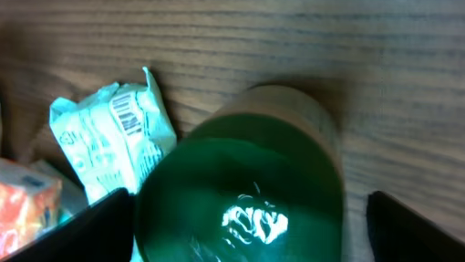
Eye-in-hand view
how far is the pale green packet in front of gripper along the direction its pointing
Close to 7.4 cm.
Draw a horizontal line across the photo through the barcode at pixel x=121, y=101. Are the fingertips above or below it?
In the photo, the fingertips are below the barcode at pixel x=121, y=101.
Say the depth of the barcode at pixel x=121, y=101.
Roughly 16.4 cm.
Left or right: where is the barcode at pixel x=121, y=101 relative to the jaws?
Left!
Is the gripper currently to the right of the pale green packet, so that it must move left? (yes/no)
Yes
